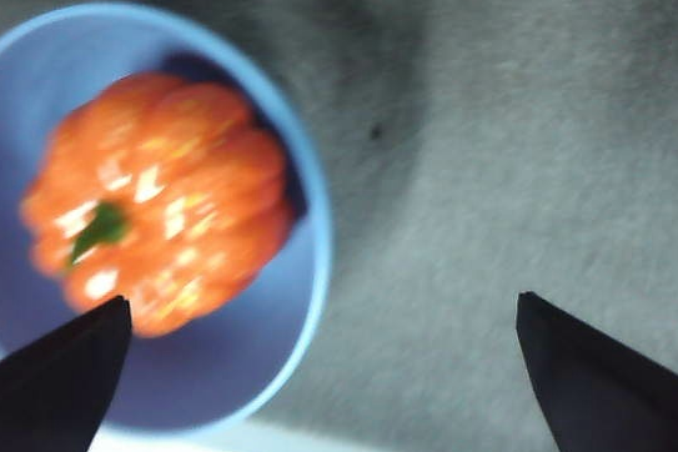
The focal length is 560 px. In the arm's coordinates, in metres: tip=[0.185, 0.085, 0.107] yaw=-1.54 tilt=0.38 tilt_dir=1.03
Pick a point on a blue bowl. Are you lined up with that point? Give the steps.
Blue bowl: pixel (200, 376)
Going straight down, the gripper lands at: (399, 221)
Gap right in the picture: about -0.061 m
Gap up in the picture: about -0.051 m
Picture right, in the arm's axes = (cos(yaw), sin(yaw)) = (cos(-1.54), sin(-1.54)) = (0.031, -1.000)
Picture up, in the arm's axes = (-sin(yaw), cos(yaw)) = (1.000, 0.031)
Move = gap right * picture right + gap up * picture up = -0.061 * (0.031, -1.000) + (-0.051) * (1.000, 0.031) = (-0.053, 0.059) m
Goal = tip + move = (0.185, 0.085) + (-0.053, 0.059) = (0.132, 0.144) m
Distance to move = sqrt((-0.053)^2 + 0.059^2) = 0.079 m
Lined up (within 0.02 m)? 0.079 >= 0.02, so no
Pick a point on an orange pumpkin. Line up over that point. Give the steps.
Orange pumpkin: pixel (155, 205)
Going straight down, the gripper lands at: (399, 221)
Gap right in the picture: about -0.062 m
Gap up in the picture: about 0.014 m
Picture right, in the arm's axes = (cos(yaw), sin(yaw)) = (cos(-1.54), sin(-1.54)) = (0.031, -1.000)
Picture up, in the arm's axes = (-sin(yaw), cos(yaw)) = (1.000, 0.031)
Move = gap right * picture right + gap up * picture up = -0.062 * (0.031, -1.000) + 0.014 * (1.000, 0.031) = (0.012, 0.062) m
Goal = tip + move = (0.185, 0.085) + (0.012, 0.062) = (0.197, 0.147) m
Distance to move = sqrt(0.012^2 + 0.062^2) = 0.063 m
Already lined up (within 0.02 m)? 0.063 >= 0.02, so no
